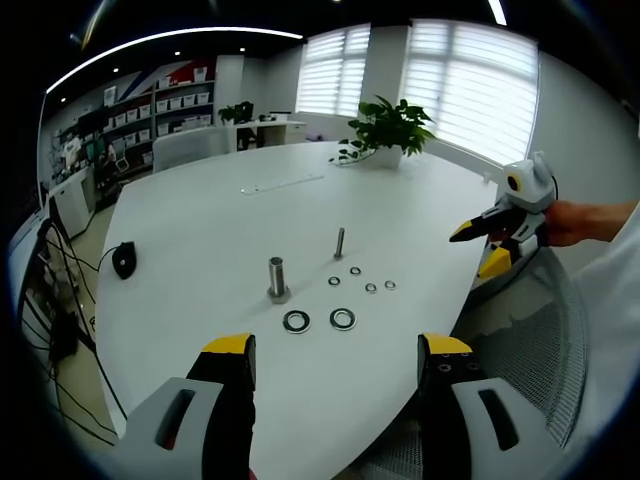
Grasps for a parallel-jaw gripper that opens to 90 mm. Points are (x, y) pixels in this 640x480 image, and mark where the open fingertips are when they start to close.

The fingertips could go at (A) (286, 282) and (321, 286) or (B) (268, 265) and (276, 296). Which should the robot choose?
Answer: B

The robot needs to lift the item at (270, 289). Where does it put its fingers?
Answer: [[260, 279], [294, 283]]

